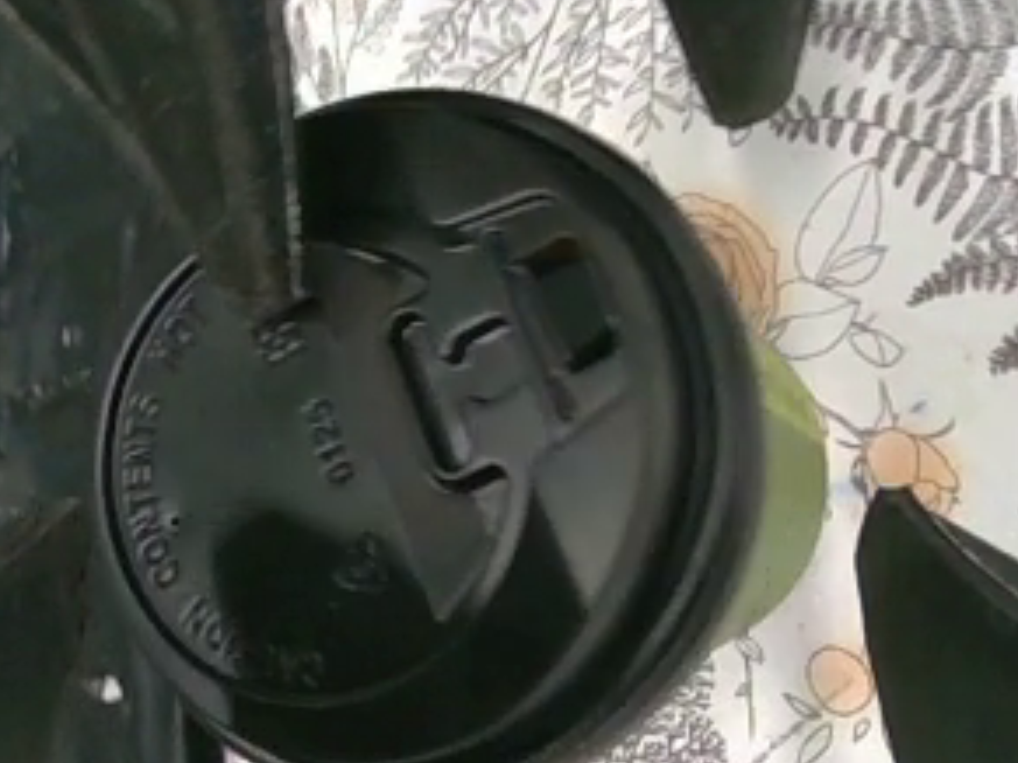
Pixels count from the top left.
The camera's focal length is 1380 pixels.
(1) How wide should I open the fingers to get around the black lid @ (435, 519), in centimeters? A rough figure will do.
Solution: Approximately 8 centimeters
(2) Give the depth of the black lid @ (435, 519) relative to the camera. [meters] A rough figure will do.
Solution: Approximately 0.16 meters
